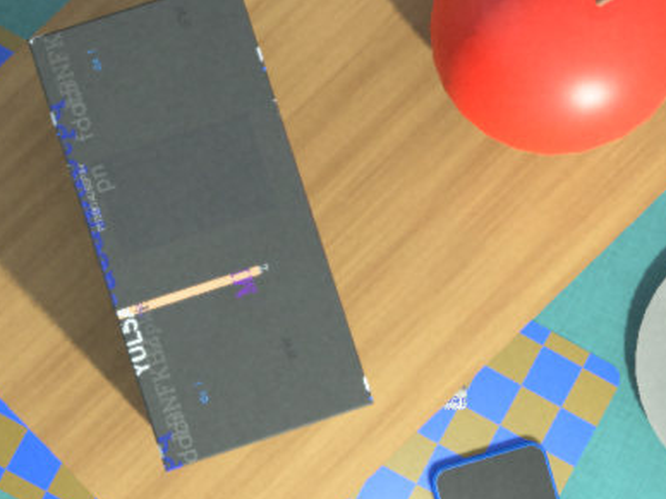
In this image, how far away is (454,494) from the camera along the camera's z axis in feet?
2.346

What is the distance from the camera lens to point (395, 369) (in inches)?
17.01

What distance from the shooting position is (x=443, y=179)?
1.431 feet

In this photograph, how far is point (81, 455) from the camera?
41.6 cm

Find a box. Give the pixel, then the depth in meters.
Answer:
(199, 222), 0.353 meters

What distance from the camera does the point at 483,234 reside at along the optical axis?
43.8 centimetres

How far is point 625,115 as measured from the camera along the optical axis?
0.385m
